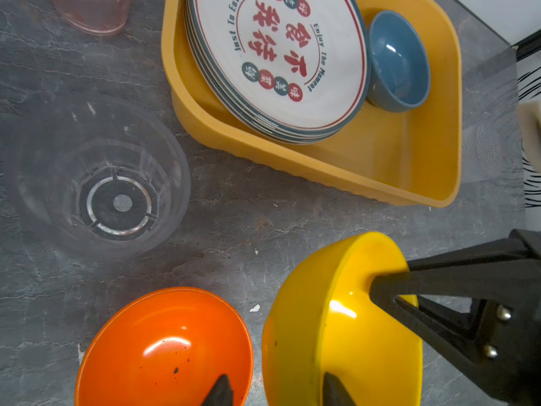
Query: If you stood in front of the camera looking at it, would the yellow bowl at <381, 367> be on your left? Answer in JSON.
Result: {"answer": "yes"}
Query: If the image were mistakenly rotated a full 360 degrees, which side of centre would the yellow bowl at <381, 367> land on, left or right? Answer in JSON.
Result: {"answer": "right"}
